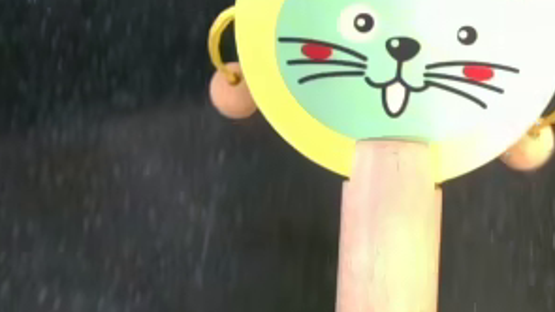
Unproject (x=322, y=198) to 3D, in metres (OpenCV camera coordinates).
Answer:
(0.018, 0.016, 0.229)

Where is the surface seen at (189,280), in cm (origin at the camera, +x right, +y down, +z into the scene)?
(-3.0, 4.4, 22.4)

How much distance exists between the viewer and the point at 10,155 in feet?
0.798

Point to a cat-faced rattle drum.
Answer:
(405, 17)

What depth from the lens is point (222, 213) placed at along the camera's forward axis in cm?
23.1

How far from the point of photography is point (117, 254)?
0.752 ft

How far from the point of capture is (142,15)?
25.5cm

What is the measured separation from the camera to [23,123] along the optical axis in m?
0.246

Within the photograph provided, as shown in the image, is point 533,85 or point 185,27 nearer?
point 533,85

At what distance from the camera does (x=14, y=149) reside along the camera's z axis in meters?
0.244

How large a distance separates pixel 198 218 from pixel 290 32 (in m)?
0.146

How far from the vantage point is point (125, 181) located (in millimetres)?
237

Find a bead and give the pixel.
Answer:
[230, 96]

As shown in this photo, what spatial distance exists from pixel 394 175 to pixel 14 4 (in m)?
0.217

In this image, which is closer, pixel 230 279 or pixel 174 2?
pixel 230 279

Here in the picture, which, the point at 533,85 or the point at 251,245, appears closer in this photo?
the point at 533,85

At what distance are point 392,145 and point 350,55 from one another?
1.5 cm

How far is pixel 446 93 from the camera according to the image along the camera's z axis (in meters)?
0.089

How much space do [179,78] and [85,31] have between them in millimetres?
42
